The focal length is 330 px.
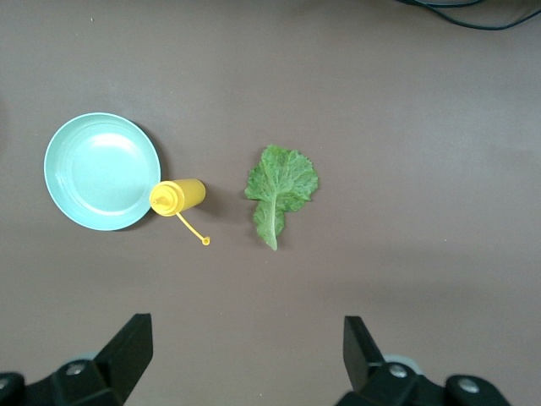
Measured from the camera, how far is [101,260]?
0.593m

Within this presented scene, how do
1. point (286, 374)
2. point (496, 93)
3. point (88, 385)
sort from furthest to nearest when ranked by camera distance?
point (286, 374)
point (496, 93)
point (88, 385)

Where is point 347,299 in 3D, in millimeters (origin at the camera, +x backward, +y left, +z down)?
(-593, -135, 172)

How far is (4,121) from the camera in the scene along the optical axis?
56.5cm

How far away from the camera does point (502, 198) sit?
0.566 meters

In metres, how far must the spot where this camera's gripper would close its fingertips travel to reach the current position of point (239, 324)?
0.470

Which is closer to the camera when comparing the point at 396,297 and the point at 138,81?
the point at 138,81

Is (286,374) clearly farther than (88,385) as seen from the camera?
Yes

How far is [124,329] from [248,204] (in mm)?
447

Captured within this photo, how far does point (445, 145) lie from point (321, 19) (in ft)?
0.976

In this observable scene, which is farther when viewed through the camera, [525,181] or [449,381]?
[525,181]

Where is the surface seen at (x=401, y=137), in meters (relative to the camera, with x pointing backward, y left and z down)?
(-0.557, -0.221, -0.114)

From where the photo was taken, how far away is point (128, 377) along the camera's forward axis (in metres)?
0.126

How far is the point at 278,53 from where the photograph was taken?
54.5cm

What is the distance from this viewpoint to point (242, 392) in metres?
0.620

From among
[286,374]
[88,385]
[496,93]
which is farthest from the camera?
[286,374]

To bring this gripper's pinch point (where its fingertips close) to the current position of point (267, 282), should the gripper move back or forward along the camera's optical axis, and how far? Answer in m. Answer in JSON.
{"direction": "forward", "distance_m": 0.428}

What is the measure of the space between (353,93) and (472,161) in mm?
236

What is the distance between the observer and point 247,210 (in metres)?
0.577

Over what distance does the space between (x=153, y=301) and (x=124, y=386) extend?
518 millimetres

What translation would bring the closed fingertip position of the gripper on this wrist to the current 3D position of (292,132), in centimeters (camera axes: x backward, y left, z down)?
(-39.6, -4.4, -18.3)

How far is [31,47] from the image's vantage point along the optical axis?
55.1 cm

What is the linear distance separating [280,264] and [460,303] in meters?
0.336

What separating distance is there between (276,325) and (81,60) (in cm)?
57.6

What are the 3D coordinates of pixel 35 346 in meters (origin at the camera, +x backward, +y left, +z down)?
(-0.615, 0.451, 0.269)

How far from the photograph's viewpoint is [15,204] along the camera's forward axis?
58.2 centimetres

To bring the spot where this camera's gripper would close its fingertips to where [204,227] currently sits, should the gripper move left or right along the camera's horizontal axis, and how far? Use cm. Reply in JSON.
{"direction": "left", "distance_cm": 11.1}
